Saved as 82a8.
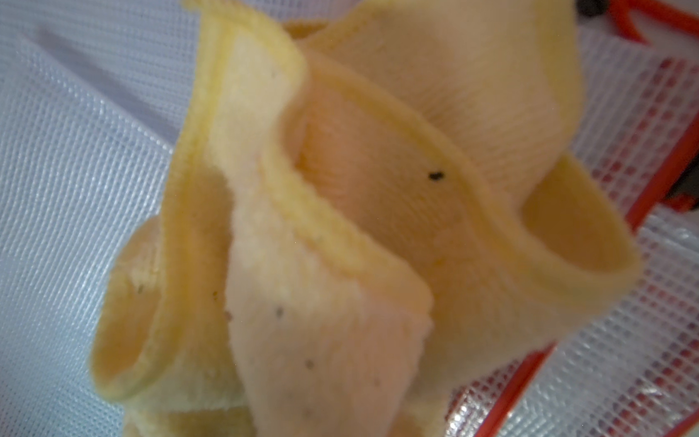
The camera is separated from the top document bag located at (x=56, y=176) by 11 centimetres.
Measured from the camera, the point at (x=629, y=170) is 9 centimetres away.
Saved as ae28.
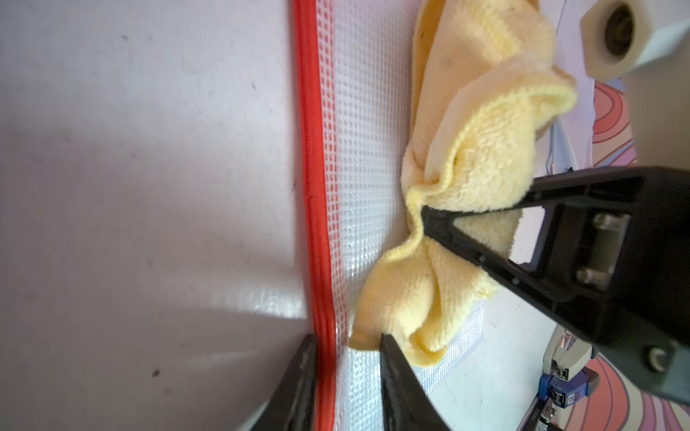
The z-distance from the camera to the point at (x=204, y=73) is 6 centimetres.
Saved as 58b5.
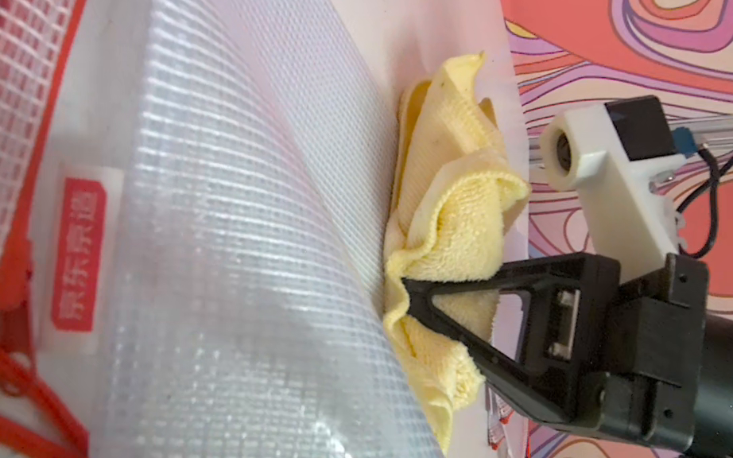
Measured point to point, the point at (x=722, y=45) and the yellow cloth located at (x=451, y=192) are 68 centimetres apart.
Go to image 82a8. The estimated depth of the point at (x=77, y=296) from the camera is 11 centimetres.
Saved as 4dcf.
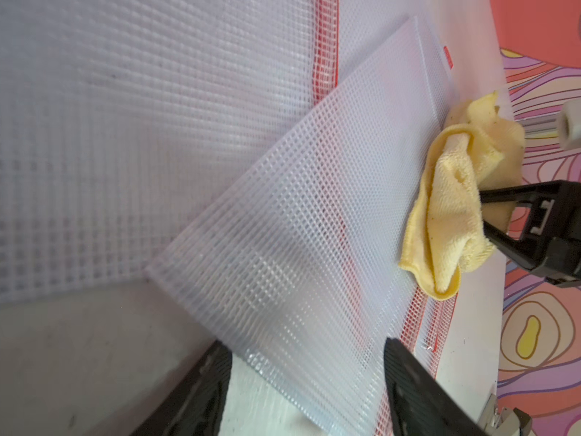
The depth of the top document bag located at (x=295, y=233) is 12 centimetres.
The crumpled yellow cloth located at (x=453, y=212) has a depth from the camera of 19 centimetres.
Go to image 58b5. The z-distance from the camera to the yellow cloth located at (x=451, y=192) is 22 centimetres.
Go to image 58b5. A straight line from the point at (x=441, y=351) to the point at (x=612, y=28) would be 62 centimetres long.
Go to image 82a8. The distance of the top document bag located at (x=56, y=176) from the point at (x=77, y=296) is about 5 centimetres.
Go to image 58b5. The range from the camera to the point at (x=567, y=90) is 83 centimetres.
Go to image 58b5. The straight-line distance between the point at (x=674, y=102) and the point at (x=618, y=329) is 73 centimetres.
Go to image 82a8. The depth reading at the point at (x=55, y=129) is 10 centimetres.
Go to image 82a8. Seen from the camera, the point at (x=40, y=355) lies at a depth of 12 centimetres.
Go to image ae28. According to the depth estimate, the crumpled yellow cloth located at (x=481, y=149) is 9 centimetres from the camera.
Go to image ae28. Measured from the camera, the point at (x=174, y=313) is 7 centimetres away.
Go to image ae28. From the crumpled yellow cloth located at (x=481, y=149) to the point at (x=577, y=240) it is 6 centimetres.
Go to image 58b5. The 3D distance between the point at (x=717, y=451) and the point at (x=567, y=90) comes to 67 centimetres.
